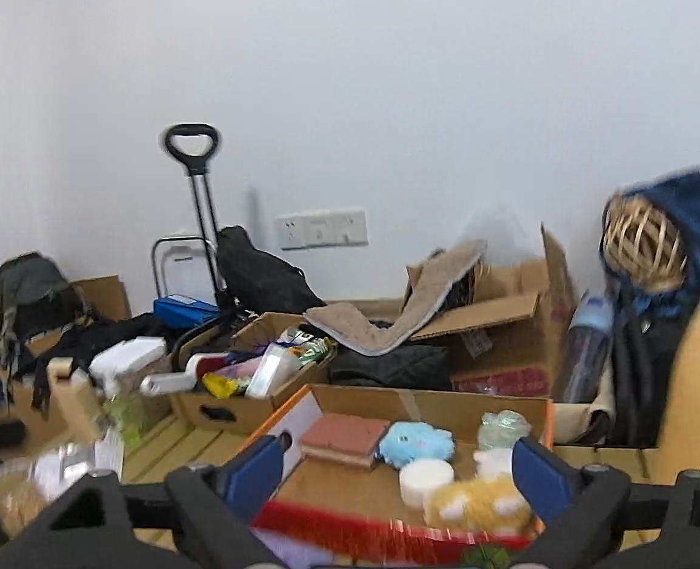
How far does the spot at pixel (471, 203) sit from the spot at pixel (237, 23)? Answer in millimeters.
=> 841 millimeters
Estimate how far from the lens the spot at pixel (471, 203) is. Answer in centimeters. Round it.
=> 102 centimeters
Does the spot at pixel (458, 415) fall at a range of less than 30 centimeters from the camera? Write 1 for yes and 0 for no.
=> 0
